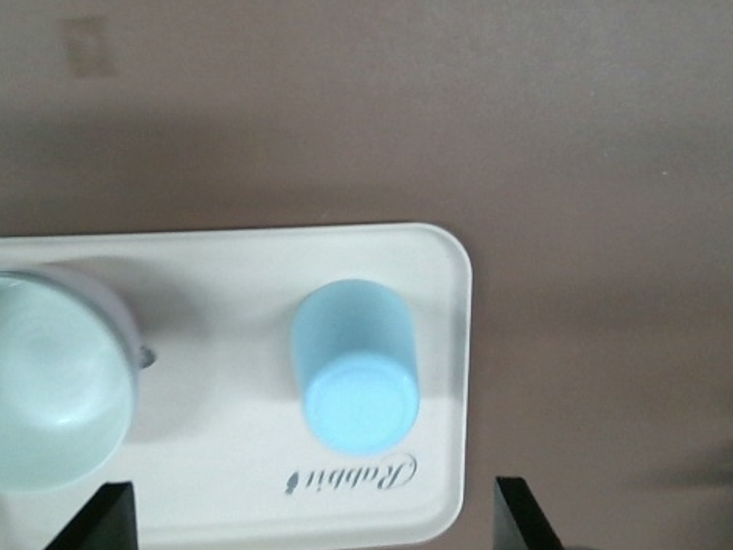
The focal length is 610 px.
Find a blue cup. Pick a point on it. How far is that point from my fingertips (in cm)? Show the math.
Where the fingertips would meet: at (317, 490), depth: about 16.4 cm
Blue cup: at (353, 326), depth: about 30.7 cm
Ahead = object depth - fingertip depth = 30.7 - 16.4 = 14.3 cm
Right of the fingertips: about 0.9 cm
Down from the fingertips: about -3.0 cm
Total distance = sqrt(ahead^2 + right^2 + down^2) = sqrt(14.3^2 + 0.9^2 + (-3.0)^2) = 14.6 cm
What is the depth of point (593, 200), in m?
0.358
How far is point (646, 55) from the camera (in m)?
0.336
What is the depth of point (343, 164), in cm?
33.9
